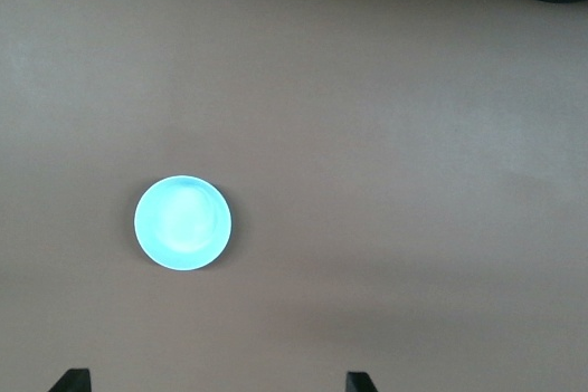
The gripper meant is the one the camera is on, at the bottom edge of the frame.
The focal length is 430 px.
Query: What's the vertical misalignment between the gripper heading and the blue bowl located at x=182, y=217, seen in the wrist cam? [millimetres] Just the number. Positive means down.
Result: -21
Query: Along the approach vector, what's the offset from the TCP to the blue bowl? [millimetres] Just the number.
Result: 412
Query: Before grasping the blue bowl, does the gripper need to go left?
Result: Yes.
